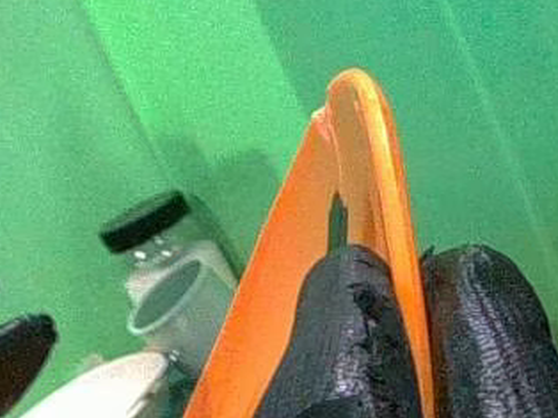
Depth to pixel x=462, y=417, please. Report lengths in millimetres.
64 millimetres
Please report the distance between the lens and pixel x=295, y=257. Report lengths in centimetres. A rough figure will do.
22 centimetres
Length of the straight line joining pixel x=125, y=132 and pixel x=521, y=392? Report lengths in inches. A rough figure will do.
31 inches
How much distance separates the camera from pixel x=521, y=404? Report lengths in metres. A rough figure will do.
0.06 metres
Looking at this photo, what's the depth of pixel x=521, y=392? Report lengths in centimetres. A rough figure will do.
6 centimetres
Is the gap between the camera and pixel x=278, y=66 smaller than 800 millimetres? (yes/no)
yes
